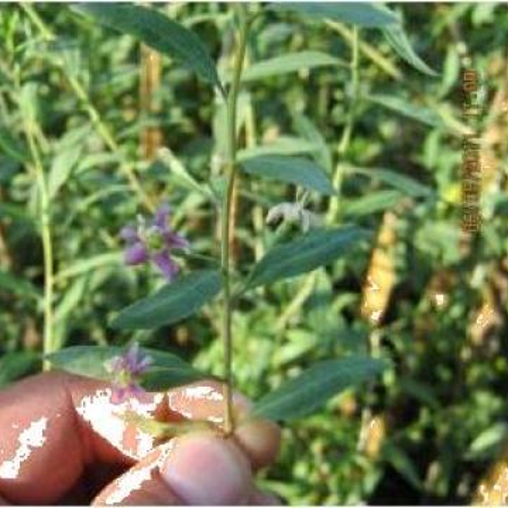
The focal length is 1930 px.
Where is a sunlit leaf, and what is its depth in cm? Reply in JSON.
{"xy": [316, 387], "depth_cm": 40.4}
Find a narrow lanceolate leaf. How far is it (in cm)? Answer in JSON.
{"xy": [105, 354], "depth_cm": 41.0}
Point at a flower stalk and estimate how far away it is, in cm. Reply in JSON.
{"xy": [229, 222], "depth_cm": 40.3}
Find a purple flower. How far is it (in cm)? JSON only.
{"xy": [154, 243], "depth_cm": 41.2}
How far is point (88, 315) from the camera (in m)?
0.59
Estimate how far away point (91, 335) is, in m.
0.61
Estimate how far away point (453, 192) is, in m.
0.61
